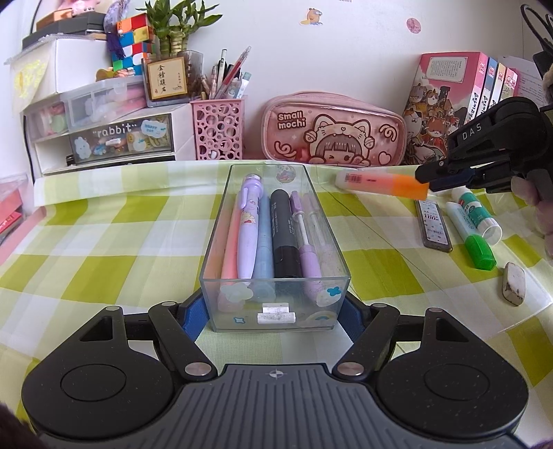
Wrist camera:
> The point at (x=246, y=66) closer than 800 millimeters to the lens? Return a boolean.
true
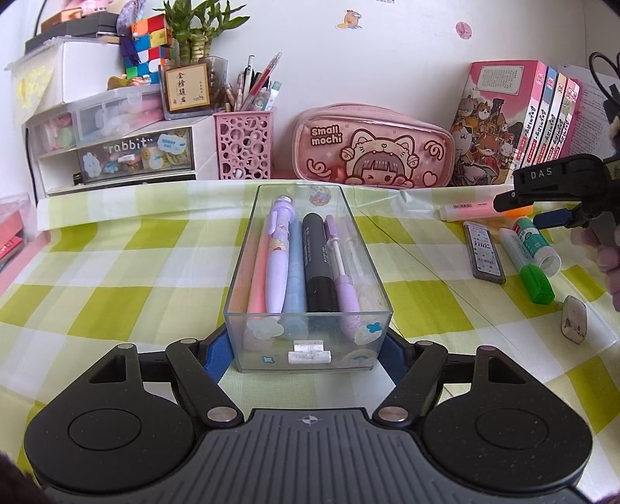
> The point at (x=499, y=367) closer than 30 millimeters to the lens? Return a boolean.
false
